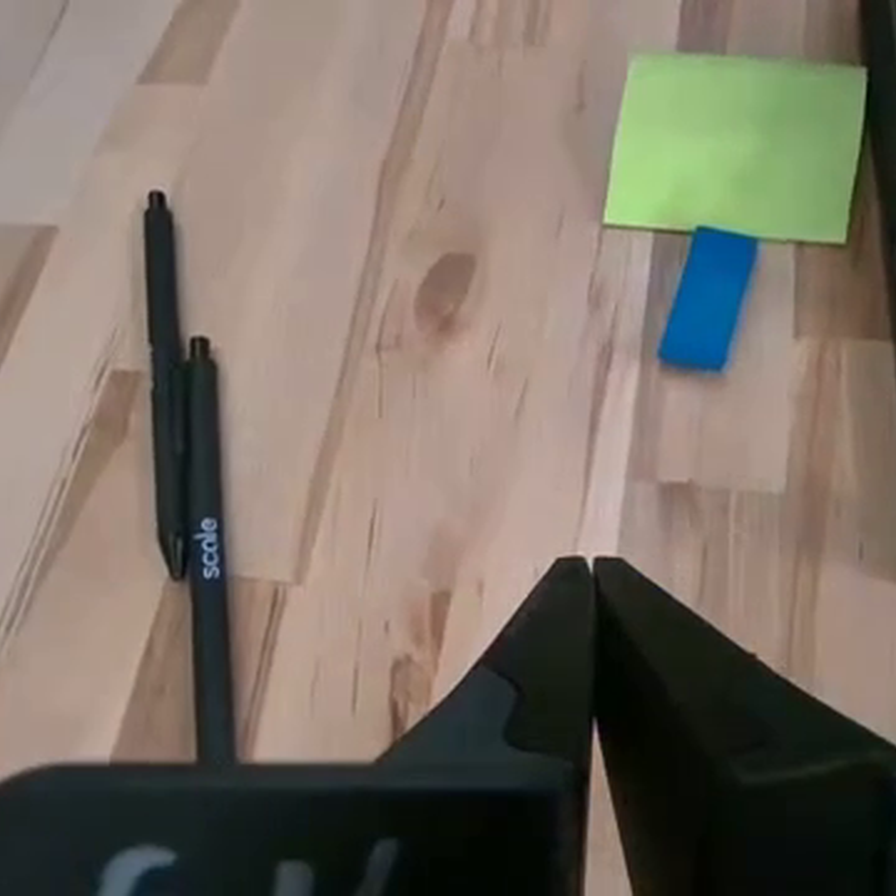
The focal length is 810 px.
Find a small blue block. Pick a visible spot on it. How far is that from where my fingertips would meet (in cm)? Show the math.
Where the fingertips would meet: at (598, 590), depth ≈ 10.9 cm
Small blue block: at (703, 319), depth ≈ 23.7 cm
Ahead = object depth - fingertip depth = 23.7 - 10.9 = 12.8 cm
Right of the fingertips ≈ 4.3 cm
Down from the fingertips ≈ -5.7 cm
Straight-line distance = sqrt(ahead^2 + right^2 + down^2) = sqrt(12.8^2 + 4.3^2 + (-5.7)^2) = 14.7 cm
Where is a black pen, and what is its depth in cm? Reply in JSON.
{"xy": [168, 377], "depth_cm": 25.8}
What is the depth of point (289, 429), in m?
0.253
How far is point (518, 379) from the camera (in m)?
0.248
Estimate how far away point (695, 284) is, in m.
0.242
